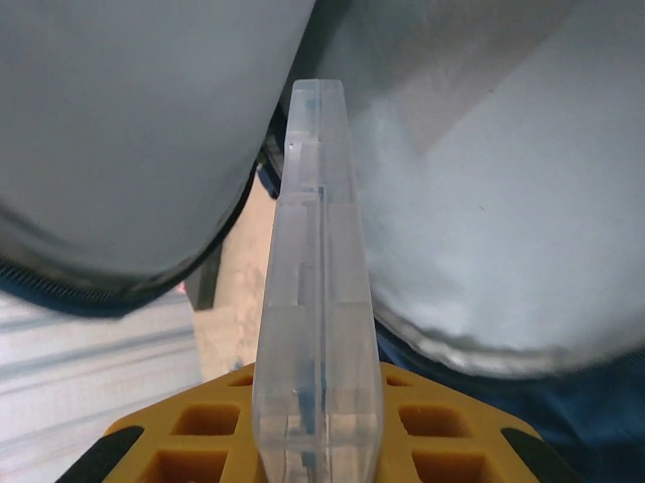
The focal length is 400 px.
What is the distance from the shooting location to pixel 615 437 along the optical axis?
0.13 m

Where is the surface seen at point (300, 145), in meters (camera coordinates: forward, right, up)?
(0.101, -0.005, 0.024)

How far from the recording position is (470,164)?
195 mm

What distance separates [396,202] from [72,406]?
695mm

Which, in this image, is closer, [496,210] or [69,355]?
[496,210]

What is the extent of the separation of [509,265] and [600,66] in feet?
0.28

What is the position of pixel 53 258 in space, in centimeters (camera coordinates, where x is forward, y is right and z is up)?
(12.3, -8.3, -0.6)

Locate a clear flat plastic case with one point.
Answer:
[317, 252]

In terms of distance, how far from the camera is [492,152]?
184 mm

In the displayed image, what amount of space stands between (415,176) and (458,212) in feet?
0.12

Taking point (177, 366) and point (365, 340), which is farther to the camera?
point (177, 366)

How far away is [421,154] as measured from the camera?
0.720ft

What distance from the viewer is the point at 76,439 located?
656mm

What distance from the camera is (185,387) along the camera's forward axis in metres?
0.77

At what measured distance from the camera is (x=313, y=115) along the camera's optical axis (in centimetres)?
11.3

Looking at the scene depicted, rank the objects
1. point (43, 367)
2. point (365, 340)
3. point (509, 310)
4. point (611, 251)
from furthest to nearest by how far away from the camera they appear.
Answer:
point (43, 367) > point (509, 310) > point (611, 251) > point (365, 340)

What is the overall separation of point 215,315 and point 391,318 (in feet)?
1.47

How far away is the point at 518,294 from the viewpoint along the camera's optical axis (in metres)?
0.17
